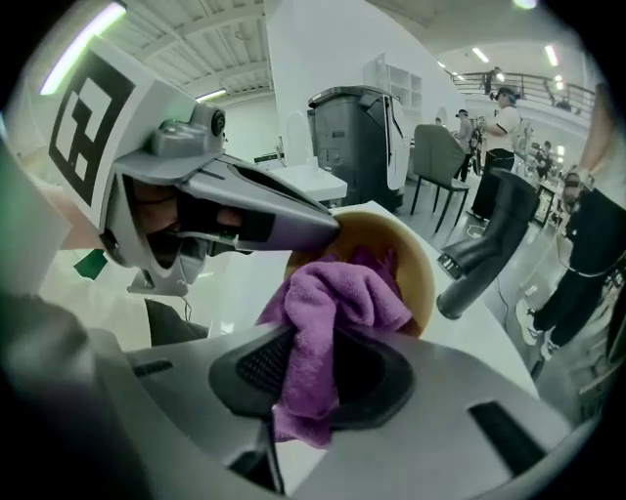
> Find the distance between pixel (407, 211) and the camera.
approximately 129.0 centimetres
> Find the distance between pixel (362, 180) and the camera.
approximately 95.9 centimetres
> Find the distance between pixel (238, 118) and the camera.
approximately 256.8 centimetres
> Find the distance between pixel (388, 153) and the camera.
approximately 90.1 centimetres
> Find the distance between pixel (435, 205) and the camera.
approximately 122.6 centimetres
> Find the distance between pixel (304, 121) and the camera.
approximately 53.7 centimetres
